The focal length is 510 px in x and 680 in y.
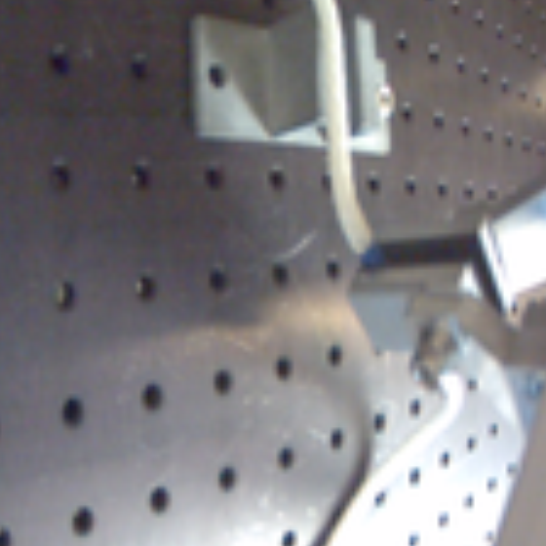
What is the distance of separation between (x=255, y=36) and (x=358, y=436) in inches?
4.74

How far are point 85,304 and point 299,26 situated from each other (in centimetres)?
9.0

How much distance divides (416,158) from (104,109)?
139 mm

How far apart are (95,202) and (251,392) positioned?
0.226 feet

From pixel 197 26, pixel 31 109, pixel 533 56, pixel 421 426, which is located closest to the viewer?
pixel 31 109

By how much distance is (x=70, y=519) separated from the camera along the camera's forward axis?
131 millimetres

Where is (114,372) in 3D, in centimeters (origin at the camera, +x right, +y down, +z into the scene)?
(-4.5, 2.1, 14.0)

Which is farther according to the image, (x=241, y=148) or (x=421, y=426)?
(x=421, y=426)

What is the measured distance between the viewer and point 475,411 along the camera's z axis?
254mm

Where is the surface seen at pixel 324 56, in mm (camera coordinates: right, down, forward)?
(15, -47, 143)

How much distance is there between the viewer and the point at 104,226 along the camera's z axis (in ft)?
0.454

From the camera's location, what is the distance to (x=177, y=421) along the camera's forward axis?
152mm

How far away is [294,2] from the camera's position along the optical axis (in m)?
0.179

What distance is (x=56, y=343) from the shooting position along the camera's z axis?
0.130m

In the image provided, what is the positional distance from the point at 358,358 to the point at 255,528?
64mm

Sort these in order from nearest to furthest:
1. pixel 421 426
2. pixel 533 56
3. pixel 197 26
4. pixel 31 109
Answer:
pixel 31 109, pixel 197 26, pixel 421 426, pixel 533 56

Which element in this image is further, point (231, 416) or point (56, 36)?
point (231, 416)

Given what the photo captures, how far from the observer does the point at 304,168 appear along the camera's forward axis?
18.2 cm

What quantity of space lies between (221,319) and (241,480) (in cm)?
4.2

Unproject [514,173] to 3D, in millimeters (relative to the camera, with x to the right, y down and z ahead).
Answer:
(143, -45, 280)

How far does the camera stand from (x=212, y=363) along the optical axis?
0.523 feet

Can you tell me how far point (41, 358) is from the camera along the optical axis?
12.7 centimetres

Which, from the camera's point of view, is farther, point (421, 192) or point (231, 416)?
point (421, 192)
